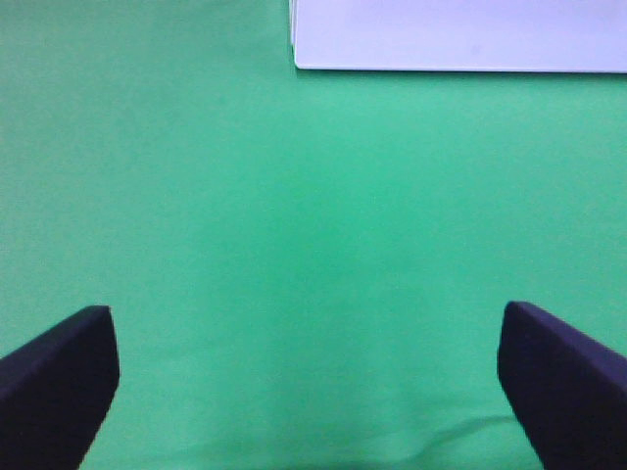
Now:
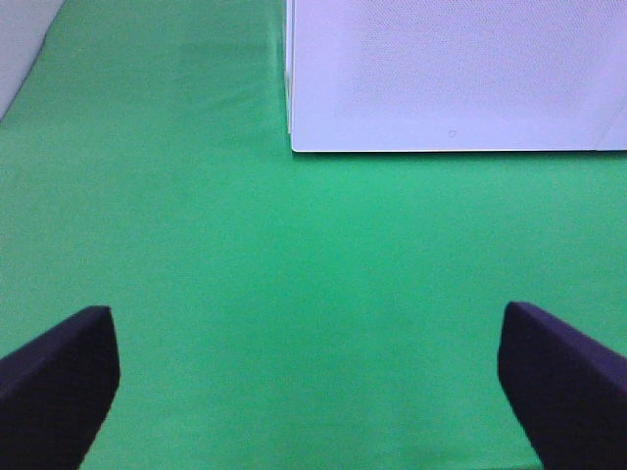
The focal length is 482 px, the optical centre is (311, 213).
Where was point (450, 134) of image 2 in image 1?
[474, 51]
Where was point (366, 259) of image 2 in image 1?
[374, 194]
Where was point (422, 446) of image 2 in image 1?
[423, 391]
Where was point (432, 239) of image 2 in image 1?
[446, 172]
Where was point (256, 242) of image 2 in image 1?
[255, 172]
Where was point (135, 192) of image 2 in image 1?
[122, 111]
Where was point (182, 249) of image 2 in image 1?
[176, 178]
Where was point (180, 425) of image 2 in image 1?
[179, 365]
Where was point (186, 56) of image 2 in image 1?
out of view
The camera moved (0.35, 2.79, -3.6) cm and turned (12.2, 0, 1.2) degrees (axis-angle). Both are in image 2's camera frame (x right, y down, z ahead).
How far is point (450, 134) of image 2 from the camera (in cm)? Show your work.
In image 1: (474, 51)
Lens distortion: small
With the camera's turn undone = (474, 51) rotated by (-12.2, 0, -1.2) degrees = (464, 156)
Disparity in y = 156 - 134 = 22 px
Pixels from centre = 156 - 213 = -57 px
Depth = (focal length * move down - pixels from centre * move ahead) / disparity = (482 * 2.79 - (-57) * (-3.6)) / 22 = (1344.78 - 205.2) / 22 = 1139.58 / 22 = 51.8 cm
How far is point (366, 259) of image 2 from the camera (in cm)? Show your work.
In image 1: (374, 194)
Lens distortion: small
With the camera's turn undone = (374, 194) rotated by (-12.2, 0, -1.2) degrees = (376, 296)
Disparity in y = 296 - 259 = 37 px
Pixels from centre = 296 - 213 = 83 px
Depth = (focal length * move down - pixels from centre * move ahead) / disparity = (482 * 2.79 - 83 * (-3.6)) / 37 = (1344.78 - (-298.8)) / 37 = 1643.58 / 37 = 44.4 cm
